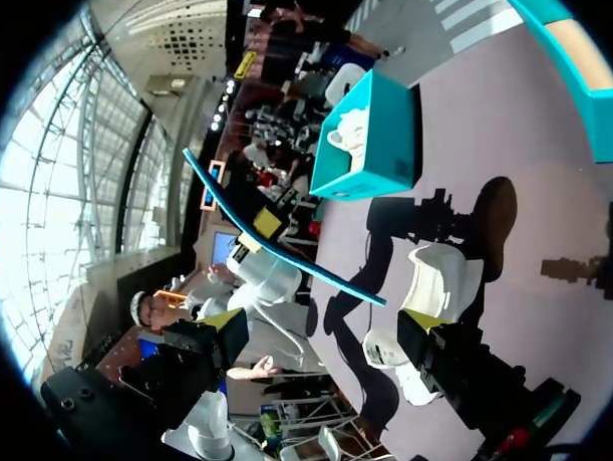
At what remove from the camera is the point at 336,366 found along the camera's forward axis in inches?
24.55

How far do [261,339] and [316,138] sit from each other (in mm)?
4174

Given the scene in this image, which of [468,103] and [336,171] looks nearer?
[468,103]

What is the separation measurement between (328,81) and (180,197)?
18.063ft

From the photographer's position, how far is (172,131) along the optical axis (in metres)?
4.742

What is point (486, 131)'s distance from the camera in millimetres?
240

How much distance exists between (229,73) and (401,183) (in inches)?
258.49

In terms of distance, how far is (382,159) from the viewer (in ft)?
1.343

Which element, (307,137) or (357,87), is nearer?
(357,87)

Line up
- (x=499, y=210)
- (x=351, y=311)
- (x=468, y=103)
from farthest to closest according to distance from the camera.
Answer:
(x=351, y=311), (x=468, y=103), (x=499, y=210)

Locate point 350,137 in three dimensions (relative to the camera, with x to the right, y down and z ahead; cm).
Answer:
(13.0, -28.5, 59.0)

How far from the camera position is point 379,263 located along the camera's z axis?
1.713ft

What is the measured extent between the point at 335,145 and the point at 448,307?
61.9cm

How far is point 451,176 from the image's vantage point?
12.81 inches

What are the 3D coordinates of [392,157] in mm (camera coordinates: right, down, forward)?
(187, -162, 417)

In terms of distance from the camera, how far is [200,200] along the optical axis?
645.0 cm

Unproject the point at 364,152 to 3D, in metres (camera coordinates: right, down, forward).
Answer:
(0.116, -0.160, 0.398)

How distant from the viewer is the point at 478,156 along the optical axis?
26.4cm

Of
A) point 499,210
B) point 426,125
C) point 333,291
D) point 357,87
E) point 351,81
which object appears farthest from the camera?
point 351,81

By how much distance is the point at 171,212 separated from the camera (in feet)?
18.783

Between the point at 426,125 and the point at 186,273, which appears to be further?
the point at 186,273

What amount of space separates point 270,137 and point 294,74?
1854 mm

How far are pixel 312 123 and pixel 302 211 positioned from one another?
73.54 inches
